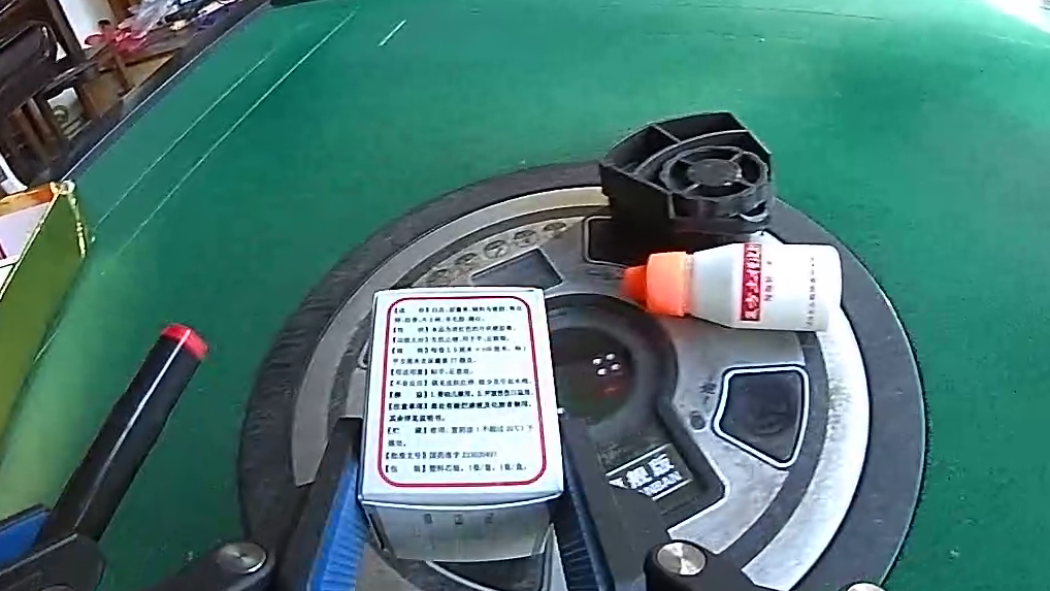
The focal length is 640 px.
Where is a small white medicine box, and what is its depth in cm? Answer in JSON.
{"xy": [458, 407], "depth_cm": 11.0}
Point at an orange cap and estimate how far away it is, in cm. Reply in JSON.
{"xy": [665, 285], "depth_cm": 19.3}
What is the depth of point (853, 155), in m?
0.241
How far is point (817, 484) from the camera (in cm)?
15.0
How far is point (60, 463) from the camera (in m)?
0.221
